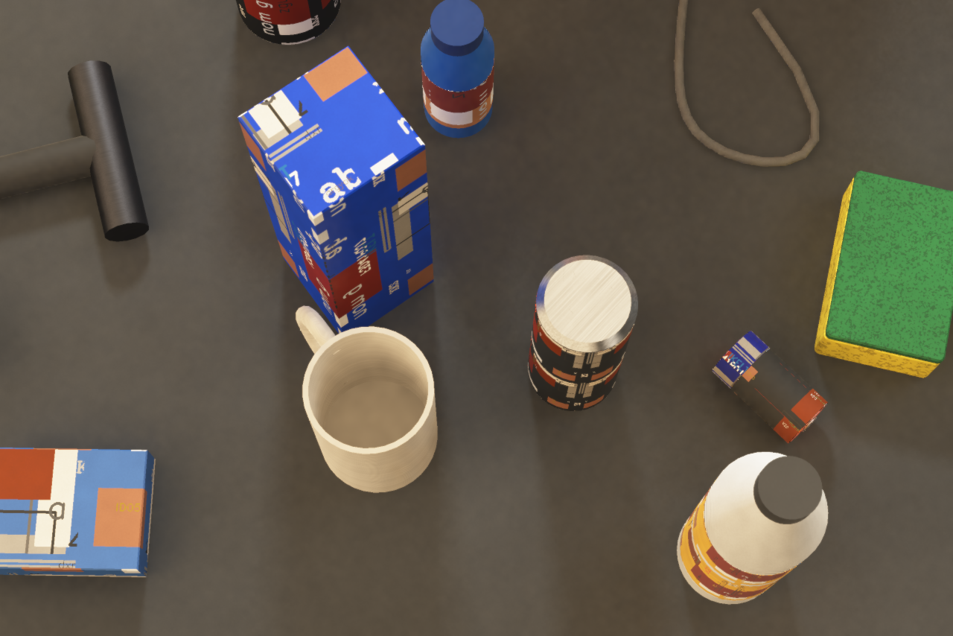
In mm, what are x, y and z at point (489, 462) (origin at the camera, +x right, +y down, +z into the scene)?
(8, 84, 959)

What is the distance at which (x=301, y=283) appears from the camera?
0.991 m

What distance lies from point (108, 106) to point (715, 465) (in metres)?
0.424

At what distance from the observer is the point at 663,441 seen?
37.91 inches

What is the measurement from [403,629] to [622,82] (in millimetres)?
365

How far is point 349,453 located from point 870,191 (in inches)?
13.80

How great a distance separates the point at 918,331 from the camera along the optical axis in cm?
94.4

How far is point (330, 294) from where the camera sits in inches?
35.46

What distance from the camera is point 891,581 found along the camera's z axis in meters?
0.939

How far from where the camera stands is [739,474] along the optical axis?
2.641ft

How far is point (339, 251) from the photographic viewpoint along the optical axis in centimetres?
84.0

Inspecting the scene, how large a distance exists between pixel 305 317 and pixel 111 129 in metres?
0.198

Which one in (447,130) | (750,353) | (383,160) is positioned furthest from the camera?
(447,130)

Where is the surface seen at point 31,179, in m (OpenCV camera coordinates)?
(-0.268, -0.083, 0.988)

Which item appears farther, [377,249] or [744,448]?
[744,448]

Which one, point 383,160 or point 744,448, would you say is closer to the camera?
point 383,160

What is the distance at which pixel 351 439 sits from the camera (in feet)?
3.144
